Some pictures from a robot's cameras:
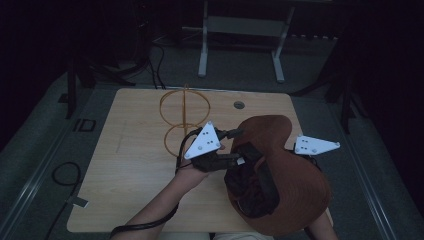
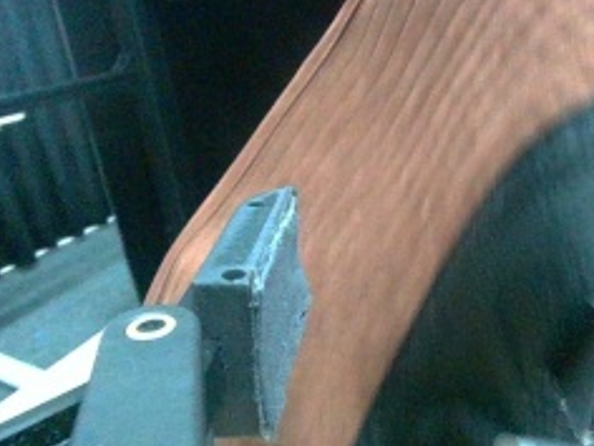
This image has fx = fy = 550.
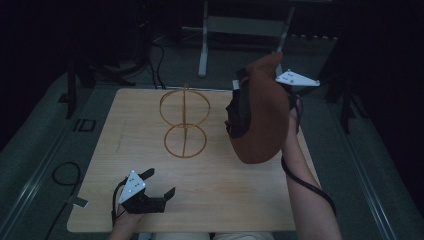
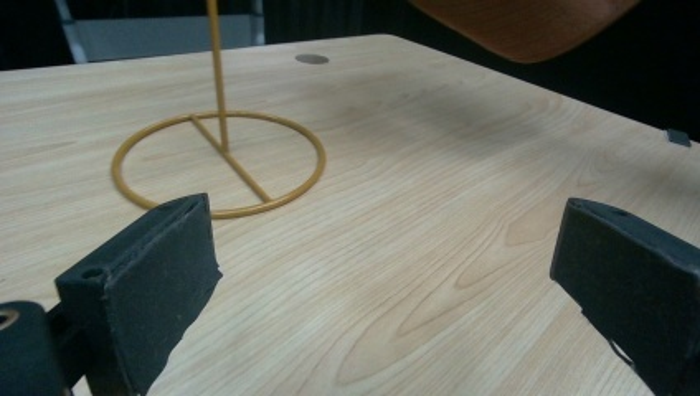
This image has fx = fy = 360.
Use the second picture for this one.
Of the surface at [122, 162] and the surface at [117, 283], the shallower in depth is the surface at [122, 162].
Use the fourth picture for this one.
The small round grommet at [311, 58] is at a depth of 0.53 metres.
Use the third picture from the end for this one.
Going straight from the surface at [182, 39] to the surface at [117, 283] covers 1.11 metres.
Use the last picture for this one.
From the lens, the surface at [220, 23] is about 1.66 metres away.
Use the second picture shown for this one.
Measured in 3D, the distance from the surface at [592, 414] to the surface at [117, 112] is 1.50 metres.
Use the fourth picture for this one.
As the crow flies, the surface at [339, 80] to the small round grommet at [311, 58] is 0.09 metres.
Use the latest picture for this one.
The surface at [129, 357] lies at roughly 0.06 metres from the camera.
